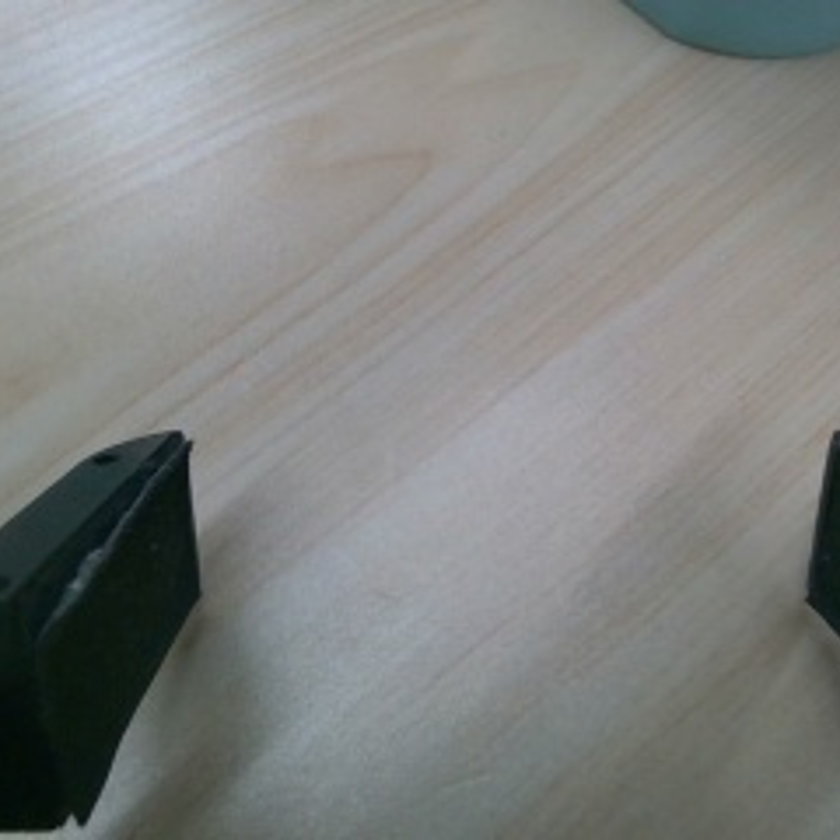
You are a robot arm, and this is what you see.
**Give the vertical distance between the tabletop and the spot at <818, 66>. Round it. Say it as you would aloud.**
Zero inches

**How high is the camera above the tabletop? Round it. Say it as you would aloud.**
Four inches

